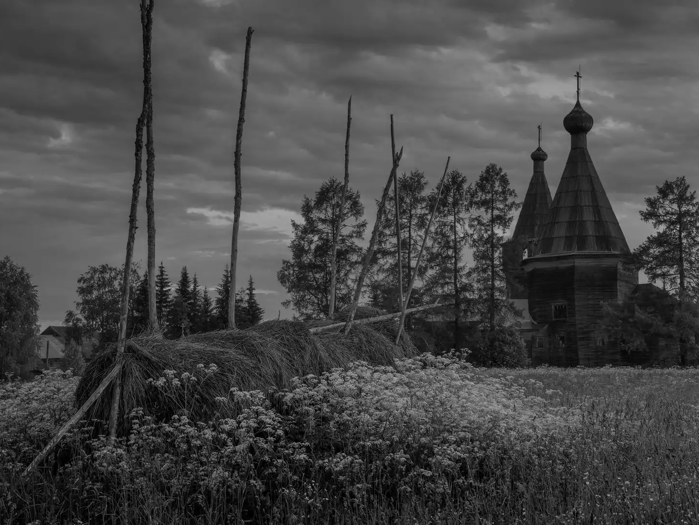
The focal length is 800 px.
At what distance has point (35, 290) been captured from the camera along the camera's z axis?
4821 cm

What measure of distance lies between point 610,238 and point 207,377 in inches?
1499

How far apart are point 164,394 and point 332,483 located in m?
2.39

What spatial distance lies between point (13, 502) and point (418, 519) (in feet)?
12.8

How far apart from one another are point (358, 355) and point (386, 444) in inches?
220

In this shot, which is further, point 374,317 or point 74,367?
point 74,367

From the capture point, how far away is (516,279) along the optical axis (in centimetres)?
5520

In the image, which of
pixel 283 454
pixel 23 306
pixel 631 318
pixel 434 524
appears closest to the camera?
pixel 434 524

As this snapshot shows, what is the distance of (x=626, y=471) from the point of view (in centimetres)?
716

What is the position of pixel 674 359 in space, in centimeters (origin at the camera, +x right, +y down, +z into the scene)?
(1558, 464, 3799)

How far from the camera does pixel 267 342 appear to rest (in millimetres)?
10217

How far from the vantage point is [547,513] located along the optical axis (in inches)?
251

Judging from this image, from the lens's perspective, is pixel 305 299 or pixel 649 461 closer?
pixel 649 461

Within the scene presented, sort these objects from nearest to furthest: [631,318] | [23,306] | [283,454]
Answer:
[283,454] < [631,318] < [23,306]

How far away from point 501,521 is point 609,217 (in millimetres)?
41049

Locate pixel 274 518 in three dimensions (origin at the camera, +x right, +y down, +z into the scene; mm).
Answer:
(-657, 2226, 6958)

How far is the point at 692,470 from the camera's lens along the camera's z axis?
7.07 meters

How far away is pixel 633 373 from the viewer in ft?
89.1

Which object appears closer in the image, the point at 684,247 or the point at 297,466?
the point at 297,466

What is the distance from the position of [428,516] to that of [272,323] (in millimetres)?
5532

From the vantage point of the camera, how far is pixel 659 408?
12.5 metres

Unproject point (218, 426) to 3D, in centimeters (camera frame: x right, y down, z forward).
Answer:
(-132, 165, 806)

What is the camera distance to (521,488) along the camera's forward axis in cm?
669
